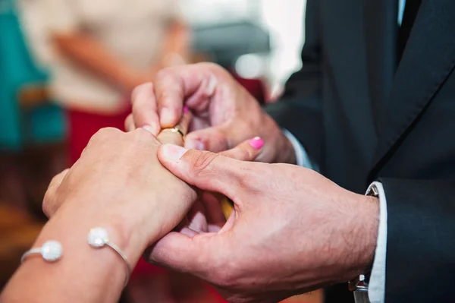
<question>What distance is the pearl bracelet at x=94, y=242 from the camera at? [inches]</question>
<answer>17.5in</answer>
